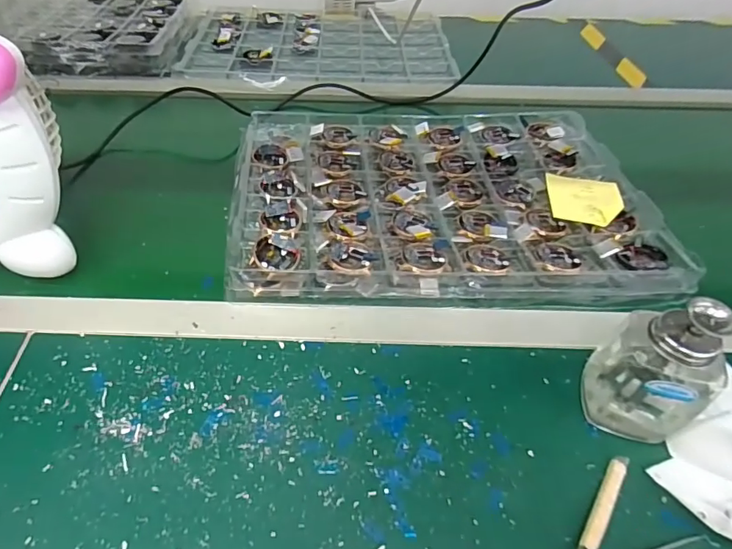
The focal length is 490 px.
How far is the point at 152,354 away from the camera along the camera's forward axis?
396 millimetres

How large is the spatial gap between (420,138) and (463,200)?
0.123 m

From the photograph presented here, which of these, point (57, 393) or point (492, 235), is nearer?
point (57, 393)

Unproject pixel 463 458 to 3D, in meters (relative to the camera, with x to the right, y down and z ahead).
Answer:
(0.069, 0.134, 0.372)

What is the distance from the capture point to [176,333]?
1.351ft

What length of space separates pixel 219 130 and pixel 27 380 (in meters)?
0.405

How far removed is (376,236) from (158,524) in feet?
1.026

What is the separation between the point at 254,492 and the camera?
1.102ft

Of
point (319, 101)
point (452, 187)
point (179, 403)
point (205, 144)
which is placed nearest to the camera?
point (179, 403)

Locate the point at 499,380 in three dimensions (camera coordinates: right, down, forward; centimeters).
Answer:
(10.7, 8.7, 42.1)

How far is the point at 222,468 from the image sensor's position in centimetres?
34.4

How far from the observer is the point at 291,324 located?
0.431m

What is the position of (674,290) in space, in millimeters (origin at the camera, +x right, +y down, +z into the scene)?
(287, 13, 501)

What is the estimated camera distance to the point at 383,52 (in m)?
0.825

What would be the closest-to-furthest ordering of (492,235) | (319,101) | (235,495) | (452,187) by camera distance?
(235,495) < (492,235) < (452,187) < (319,101)

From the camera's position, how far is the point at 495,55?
1.041 meters

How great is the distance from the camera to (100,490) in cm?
32.2

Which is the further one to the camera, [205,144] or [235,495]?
[205,144]

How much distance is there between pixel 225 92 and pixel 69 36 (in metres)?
0.279

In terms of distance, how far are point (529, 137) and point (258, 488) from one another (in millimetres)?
529

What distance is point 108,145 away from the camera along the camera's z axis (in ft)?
1.933

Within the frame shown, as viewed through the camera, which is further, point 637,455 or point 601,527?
point 637,455

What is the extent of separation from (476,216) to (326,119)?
9.34 inches
